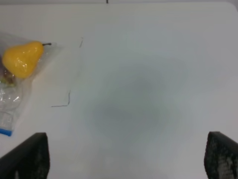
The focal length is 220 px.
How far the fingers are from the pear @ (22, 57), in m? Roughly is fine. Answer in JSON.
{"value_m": 0.44}

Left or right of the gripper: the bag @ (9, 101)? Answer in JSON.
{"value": "left"}

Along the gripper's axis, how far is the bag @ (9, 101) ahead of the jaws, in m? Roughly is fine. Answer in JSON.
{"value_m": 0.34}

